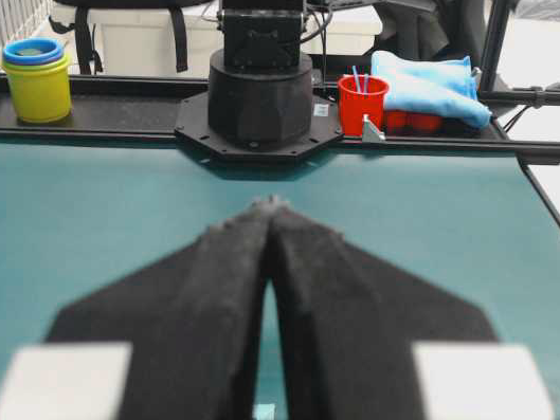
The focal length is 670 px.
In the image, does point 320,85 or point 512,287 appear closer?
point 512,287

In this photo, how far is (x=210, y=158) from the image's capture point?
855mm

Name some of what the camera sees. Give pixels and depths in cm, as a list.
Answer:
- red cup [362, 105]: 94.5 cm

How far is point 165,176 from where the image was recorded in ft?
2.66

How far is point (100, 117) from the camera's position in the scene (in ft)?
3.12

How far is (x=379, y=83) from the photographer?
1.01 m

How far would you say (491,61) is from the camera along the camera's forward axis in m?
1.06

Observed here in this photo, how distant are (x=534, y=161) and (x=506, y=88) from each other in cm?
25.7

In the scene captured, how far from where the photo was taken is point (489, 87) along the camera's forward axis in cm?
108.7

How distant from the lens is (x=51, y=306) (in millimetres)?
592

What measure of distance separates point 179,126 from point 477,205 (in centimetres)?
39.0

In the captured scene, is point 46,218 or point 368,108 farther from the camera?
point 368,108

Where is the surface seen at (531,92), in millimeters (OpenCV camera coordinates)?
(396, -185, 1073)

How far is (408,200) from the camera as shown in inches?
30.92

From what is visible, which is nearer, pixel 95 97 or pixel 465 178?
pixel 465 178

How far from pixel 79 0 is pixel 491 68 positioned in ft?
2.95

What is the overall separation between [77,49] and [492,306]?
1.16 metres

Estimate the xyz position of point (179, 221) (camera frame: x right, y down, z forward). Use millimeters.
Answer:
(-108, 13, 723)
